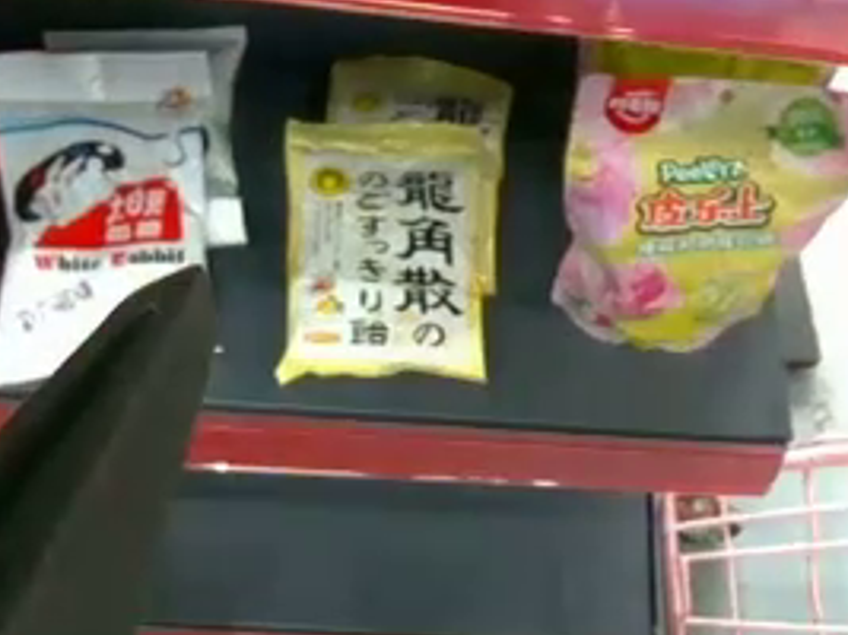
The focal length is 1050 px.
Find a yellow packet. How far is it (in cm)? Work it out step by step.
Location: (389, 179)
Endpoints: (292, 250), (476, 258)
Span in the image = sqrt((476 - 292)^2 + (258 - 250)^2) = 184 px
Real span: about 11.9 cm
Distance = focal length * real span / span in the image = 1050 * 11.9 / 184 = 67.9 cm
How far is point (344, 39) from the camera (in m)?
0.75
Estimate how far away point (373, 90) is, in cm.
74.9
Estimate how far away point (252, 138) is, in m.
0.73
